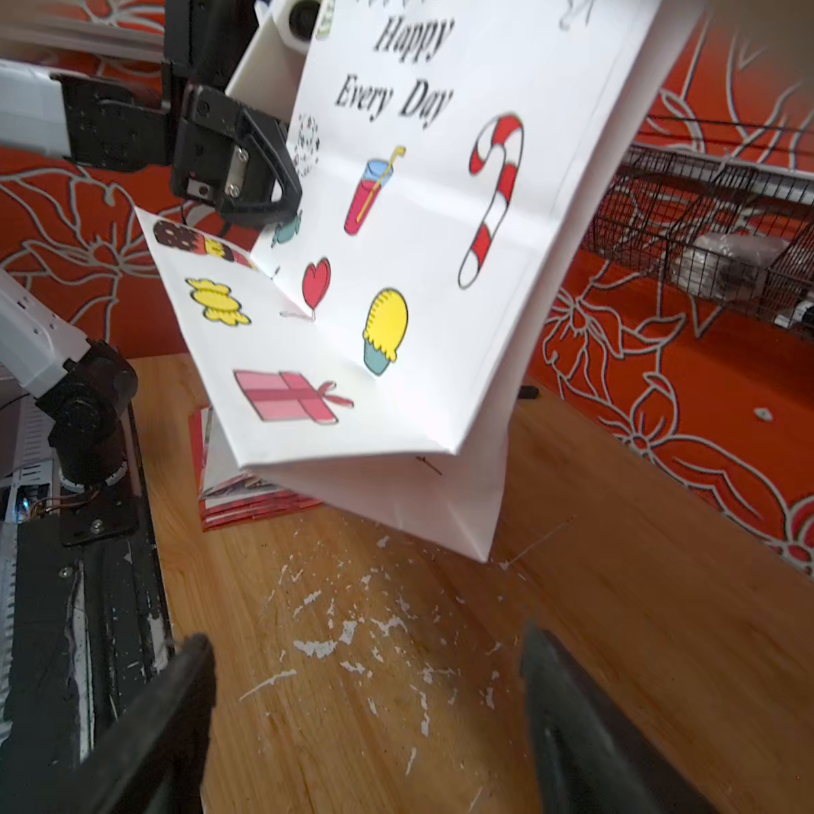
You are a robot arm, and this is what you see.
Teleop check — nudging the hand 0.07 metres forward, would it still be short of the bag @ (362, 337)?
Yes
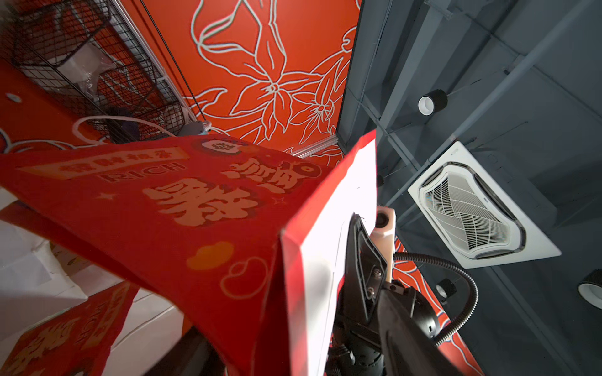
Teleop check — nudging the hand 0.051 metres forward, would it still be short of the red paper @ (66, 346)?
Yes
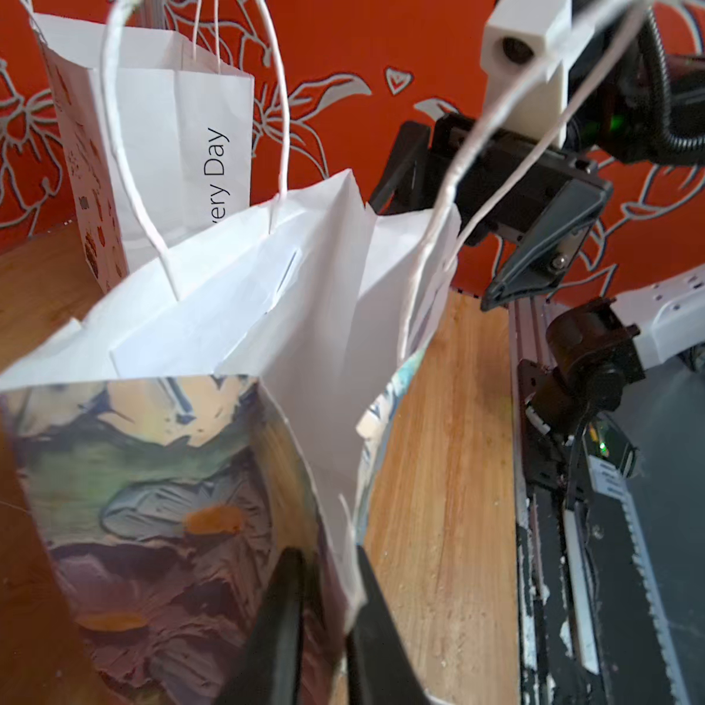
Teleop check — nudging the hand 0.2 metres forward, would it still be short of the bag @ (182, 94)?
Yes
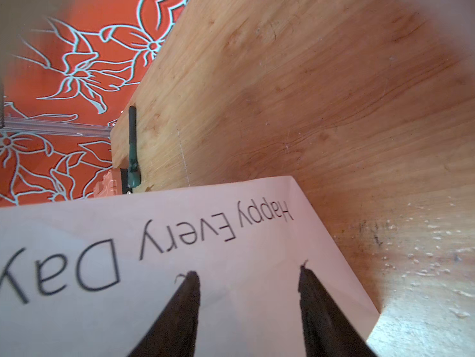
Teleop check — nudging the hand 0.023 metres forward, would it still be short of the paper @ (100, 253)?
No
